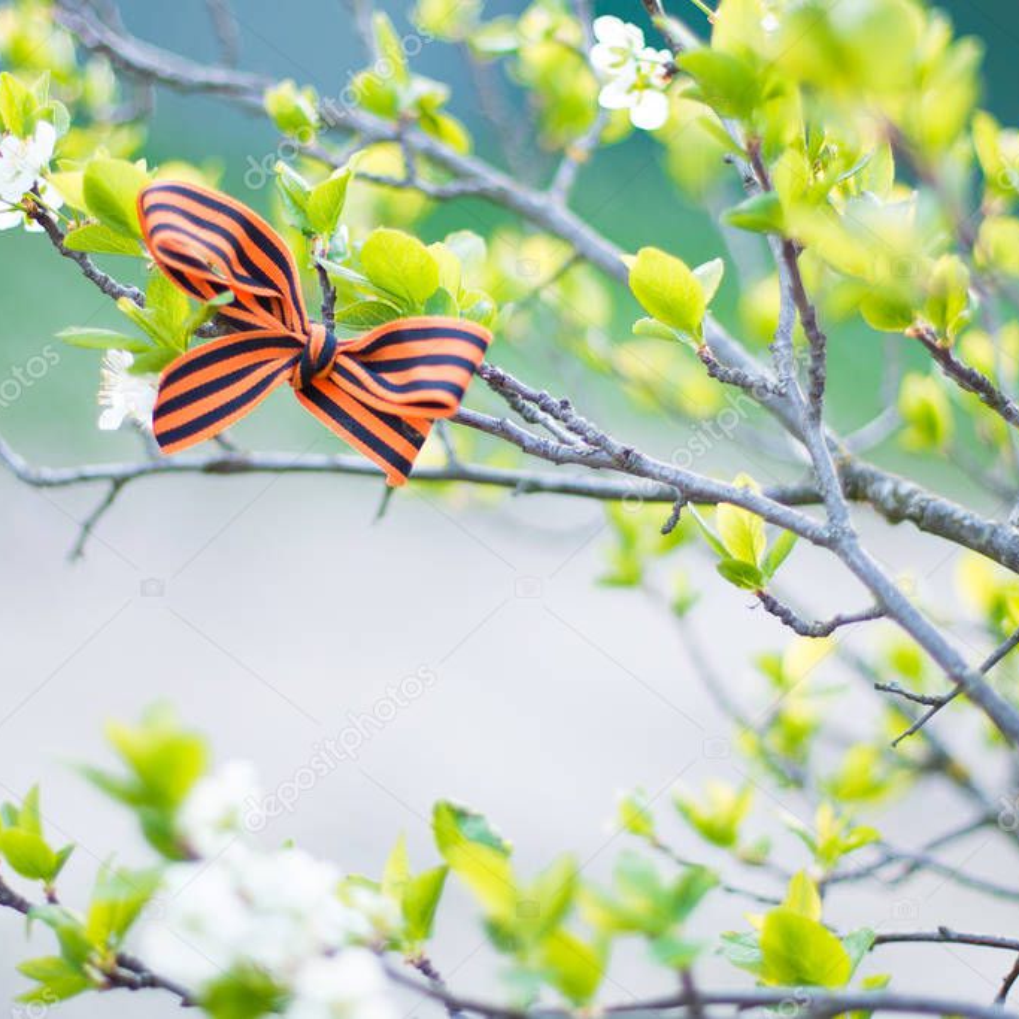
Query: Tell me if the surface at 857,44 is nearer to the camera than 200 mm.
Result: No
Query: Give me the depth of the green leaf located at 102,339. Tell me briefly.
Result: Roughly 358 mm from the viewpoint.
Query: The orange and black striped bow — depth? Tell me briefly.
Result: Roughly 367 mm from the viewpoint.
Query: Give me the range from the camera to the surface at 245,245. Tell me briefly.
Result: About 359 mm from the camera.
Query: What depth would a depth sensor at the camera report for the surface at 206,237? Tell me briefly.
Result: 347 mm.
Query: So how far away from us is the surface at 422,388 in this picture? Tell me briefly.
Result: Around 346 mm.
